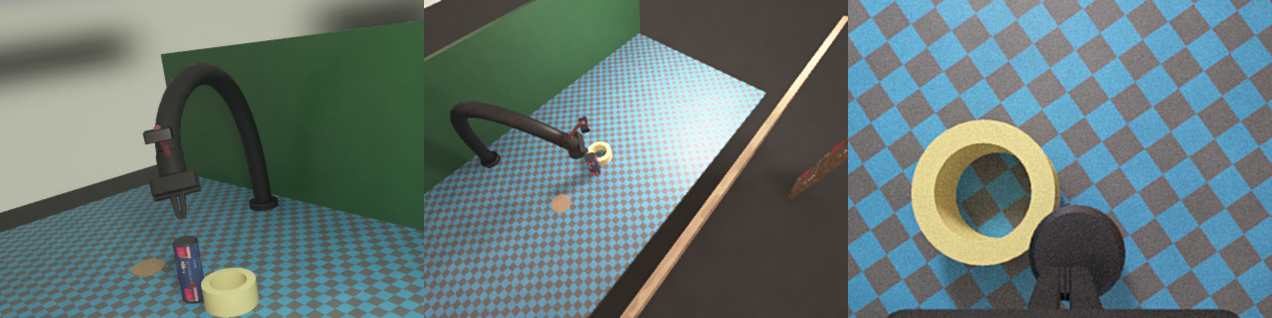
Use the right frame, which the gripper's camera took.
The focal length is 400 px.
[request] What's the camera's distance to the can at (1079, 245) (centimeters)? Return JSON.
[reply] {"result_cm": 20.9}
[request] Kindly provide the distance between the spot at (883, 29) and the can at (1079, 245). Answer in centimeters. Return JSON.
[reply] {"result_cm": 29.4}
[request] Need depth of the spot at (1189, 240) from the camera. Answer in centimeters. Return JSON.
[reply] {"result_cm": 33.2}
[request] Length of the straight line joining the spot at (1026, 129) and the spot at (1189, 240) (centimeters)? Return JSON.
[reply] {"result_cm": 17.2}
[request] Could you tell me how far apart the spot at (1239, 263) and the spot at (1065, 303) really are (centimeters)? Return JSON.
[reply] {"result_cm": 15.2}
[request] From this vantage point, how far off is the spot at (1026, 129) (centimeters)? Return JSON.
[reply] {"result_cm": 35.9}
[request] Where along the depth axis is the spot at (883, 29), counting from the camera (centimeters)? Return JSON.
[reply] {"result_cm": 38.4}
